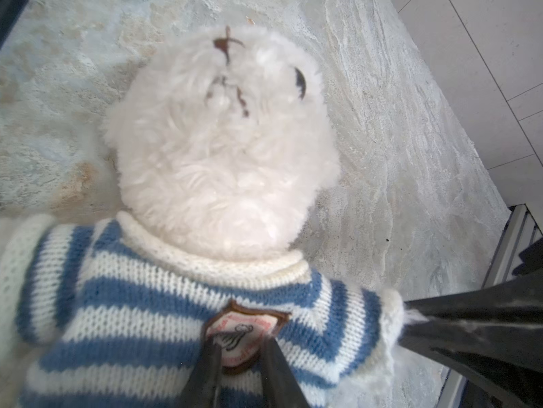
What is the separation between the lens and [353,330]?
0.322ft

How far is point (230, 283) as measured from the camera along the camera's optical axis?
0.080 meters

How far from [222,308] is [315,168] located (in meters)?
0.065

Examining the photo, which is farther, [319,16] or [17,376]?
[319,16]

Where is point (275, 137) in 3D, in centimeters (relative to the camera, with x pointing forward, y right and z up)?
(8.8, 0.1, 2.3)

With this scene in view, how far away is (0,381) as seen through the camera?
0.284 ft

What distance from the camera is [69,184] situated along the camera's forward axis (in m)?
0.123

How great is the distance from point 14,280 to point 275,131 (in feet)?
0.333

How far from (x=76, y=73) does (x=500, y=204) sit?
2.021ft

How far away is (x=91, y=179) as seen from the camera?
0.428 feet

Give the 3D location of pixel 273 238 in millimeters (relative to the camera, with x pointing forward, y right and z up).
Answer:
(91, 0, -13)

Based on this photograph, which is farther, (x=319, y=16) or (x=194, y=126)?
(x=319, y=16)

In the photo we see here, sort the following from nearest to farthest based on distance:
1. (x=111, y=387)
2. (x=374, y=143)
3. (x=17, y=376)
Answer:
(x=111, y=387)
(x=17, y=376)
(x=374, y=143)

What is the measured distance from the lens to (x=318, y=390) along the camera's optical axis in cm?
9.1

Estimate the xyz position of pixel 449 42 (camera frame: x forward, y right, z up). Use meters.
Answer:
(0.480, 0.317, 0.271)

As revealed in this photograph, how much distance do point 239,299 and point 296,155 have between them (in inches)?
2.21

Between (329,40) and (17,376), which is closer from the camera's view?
(17,376)

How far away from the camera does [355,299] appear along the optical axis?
10.4 centimetres

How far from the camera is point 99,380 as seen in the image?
0.060m

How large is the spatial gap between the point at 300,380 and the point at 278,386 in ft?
0.102

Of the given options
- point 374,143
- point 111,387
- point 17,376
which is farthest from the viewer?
point 374,143

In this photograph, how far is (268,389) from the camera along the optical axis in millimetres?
65

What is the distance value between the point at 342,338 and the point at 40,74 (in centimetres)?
22.3
